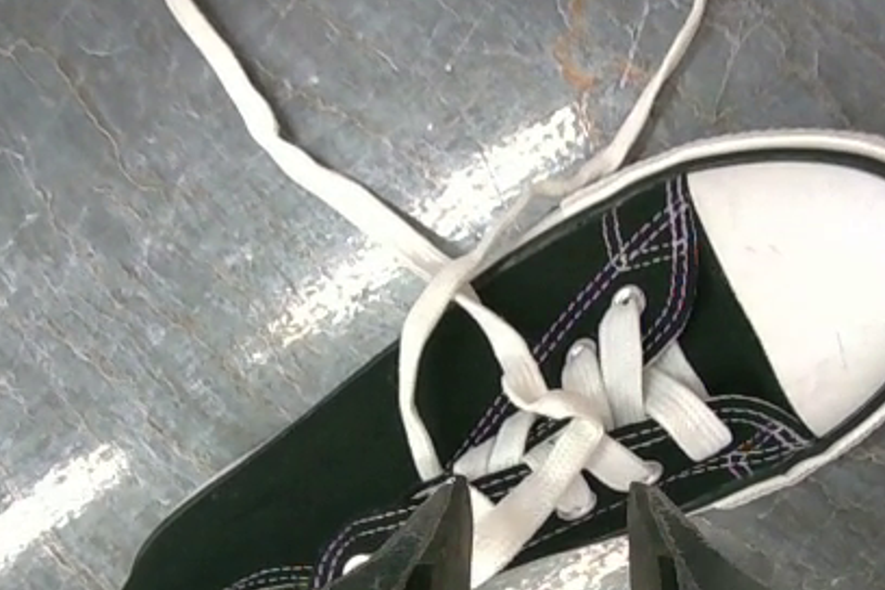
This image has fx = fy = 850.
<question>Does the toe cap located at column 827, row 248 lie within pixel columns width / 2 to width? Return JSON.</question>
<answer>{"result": "yes"}</answer>
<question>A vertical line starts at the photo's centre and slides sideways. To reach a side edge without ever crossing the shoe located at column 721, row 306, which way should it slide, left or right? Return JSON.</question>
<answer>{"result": "left"}</answer>
